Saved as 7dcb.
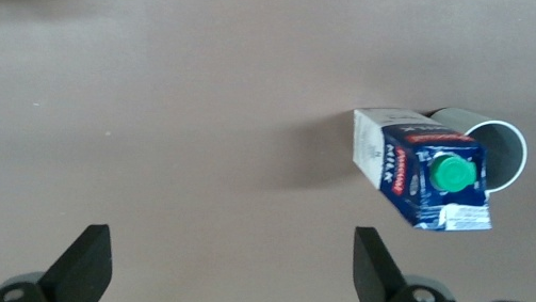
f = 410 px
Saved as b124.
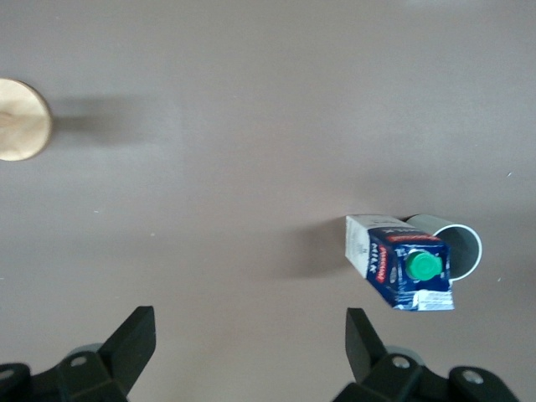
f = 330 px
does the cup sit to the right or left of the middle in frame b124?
right
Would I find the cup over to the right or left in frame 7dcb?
right
